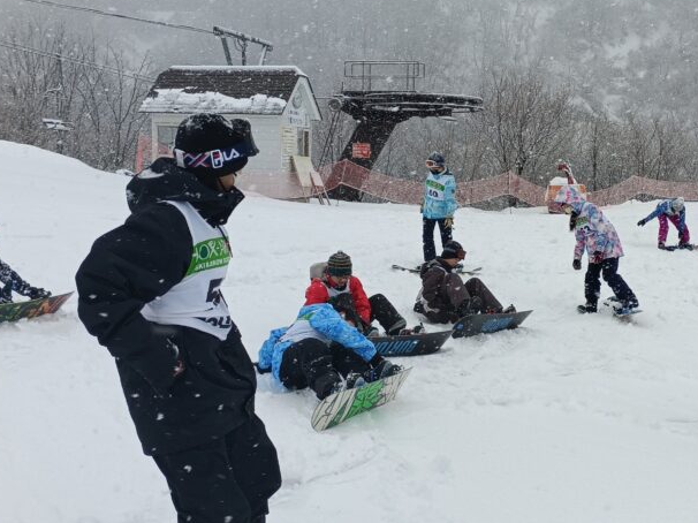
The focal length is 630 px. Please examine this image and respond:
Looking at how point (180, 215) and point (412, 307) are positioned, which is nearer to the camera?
point (180, 215)

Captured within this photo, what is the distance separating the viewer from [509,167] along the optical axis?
32.1 m

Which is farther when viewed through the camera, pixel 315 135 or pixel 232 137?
pixel 315 135

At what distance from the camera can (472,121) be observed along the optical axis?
149ft

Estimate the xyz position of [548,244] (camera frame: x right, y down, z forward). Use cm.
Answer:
(427, -36, 1303)

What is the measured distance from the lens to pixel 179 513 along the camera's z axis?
236 cm

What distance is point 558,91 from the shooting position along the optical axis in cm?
3485

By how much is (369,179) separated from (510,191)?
18.7 ft

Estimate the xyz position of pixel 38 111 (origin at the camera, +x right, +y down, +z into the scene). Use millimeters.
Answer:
(-18831, -9247, 41657)

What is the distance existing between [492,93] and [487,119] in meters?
1.95

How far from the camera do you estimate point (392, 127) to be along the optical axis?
26988 mm

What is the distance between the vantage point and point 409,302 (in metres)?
8.70

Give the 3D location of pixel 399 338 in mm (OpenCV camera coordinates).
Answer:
(509, 760, 6254)

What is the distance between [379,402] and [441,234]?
5.47 meters

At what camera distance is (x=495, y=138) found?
33.1 metres

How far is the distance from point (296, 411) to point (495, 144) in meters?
30.2

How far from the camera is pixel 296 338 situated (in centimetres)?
517

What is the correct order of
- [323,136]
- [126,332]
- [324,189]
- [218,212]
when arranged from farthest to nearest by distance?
1. [323,136]
2. [324,189]
3. [218,212]
4. [126,332]

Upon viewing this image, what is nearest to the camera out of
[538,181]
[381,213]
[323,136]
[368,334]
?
[368,334]

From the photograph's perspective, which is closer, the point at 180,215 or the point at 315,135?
the point at 180,215

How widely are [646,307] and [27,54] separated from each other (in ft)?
142

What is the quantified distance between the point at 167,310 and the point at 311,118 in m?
26.4

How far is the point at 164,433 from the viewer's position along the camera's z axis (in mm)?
2236
